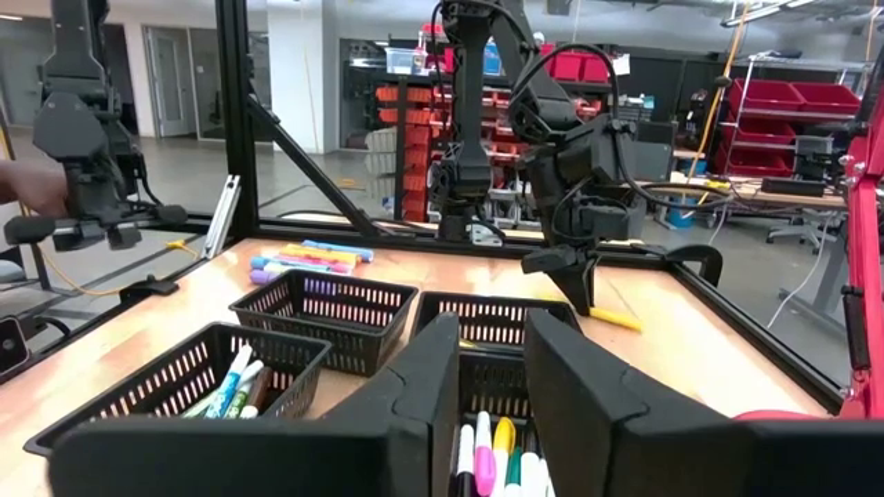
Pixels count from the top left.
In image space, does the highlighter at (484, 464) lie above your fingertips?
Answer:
no
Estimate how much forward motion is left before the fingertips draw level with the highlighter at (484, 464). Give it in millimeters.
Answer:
about 133 mm
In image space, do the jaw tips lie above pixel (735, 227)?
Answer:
no
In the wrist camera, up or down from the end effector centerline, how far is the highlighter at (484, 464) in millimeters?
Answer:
down 182 mm
